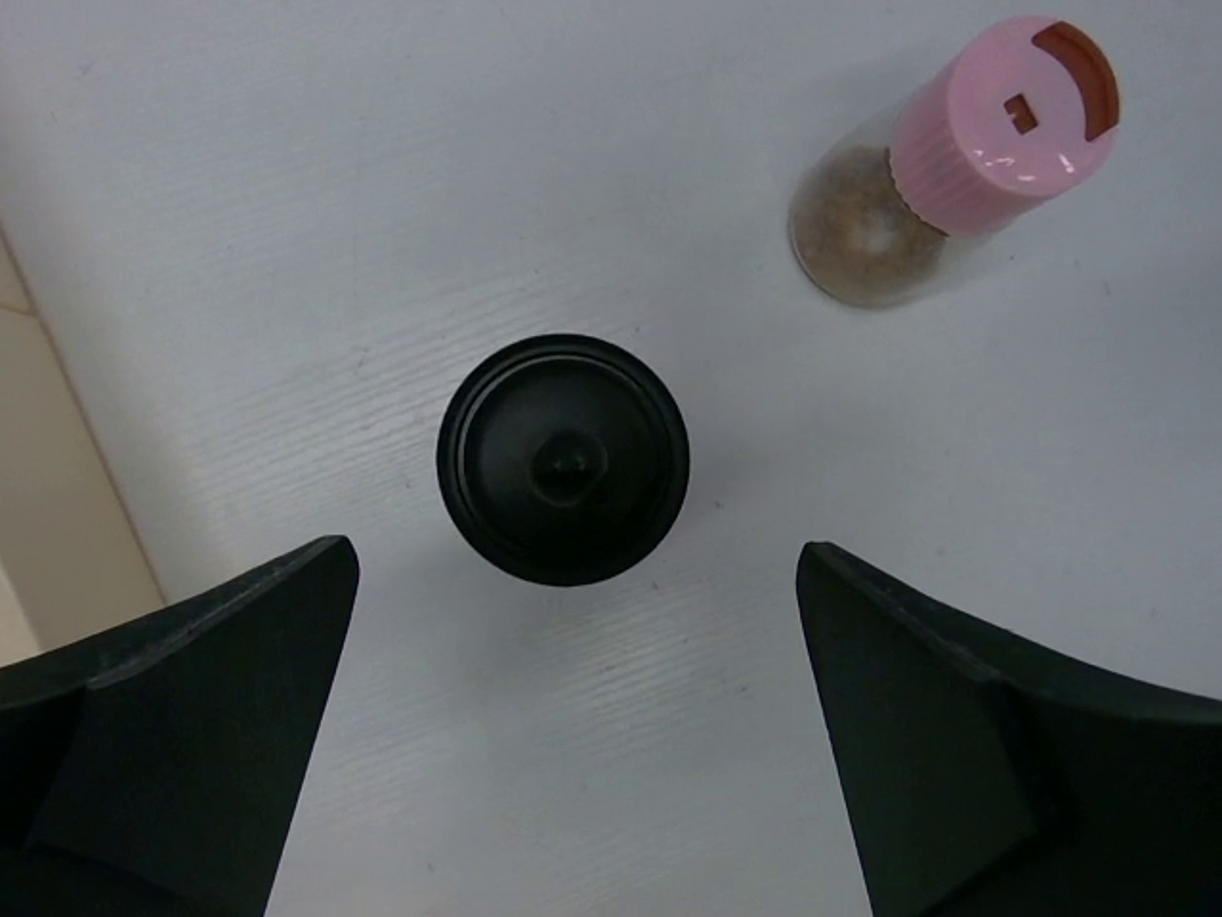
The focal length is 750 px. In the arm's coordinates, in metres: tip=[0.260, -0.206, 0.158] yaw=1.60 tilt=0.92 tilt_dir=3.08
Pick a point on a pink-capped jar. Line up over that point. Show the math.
Pink-capped jar: at (1016, 123)
Where the gripper would land: (566, 546)
Offset right in the image ~ 0.114 m
Offset up in the image ~ 0.107 m
Image right, in the arm's axes = (cos(yaw), sin(yaw)) = (cos(1.60), sin(1.60)) = (-0.029, 1.000)
Image up, in the arm's axes = (-sin(yaw), cos(yaw)) = (-1.000, -0.029)
Move = offset right * image right + offset up * image up = 0.114 * (-0.029, 1.000) + 0.107 * (-1.000, -0.029) = (-0.110, 0.111) m
New position = tip + move = (0.260, -0.206) + (-0.110, 0.111) = (0.150, -0.095) m
Distance to move = sqrt((-0.110)**2 + 0.111**2) = 0.156 m
Lined up already (within 0.02 m)? 0.156 >= 0.02, so no
